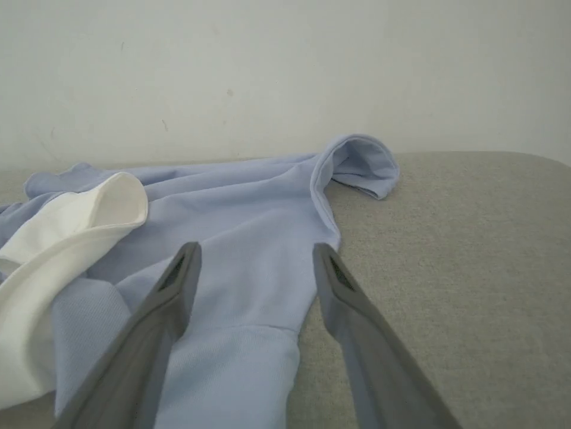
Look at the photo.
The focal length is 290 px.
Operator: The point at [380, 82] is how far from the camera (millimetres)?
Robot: 437
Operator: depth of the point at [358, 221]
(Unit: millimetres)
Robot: 259
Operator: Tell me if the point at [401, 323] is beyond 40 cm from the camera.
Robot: Nope
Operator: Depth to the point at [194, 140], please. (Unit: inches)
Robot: 20.0
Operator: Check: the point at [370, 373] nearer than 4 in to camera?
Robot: Yep
